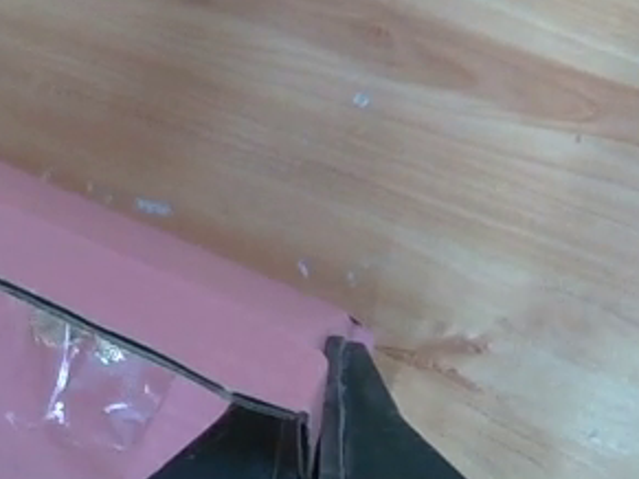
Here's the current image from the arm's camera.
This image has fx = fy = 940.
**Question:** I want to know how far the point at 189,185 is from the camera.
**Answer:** 21.7 cm

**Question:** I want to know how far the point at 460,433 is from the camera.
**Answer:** 21.0 cm

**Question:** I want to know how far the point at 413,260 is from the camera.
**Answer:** 21.1 cm

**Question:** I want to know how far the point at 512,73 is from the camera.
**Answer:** 21.0 cm

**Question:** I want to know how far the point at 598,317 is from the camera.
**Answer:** 20.7 cm

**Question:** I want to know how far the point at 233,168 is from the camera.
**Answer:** 21.6 cm

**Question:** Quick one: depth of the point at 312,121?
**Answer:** 21.4 cm

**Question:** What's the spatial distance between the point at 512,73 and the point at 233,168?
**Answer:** 6.6 cm

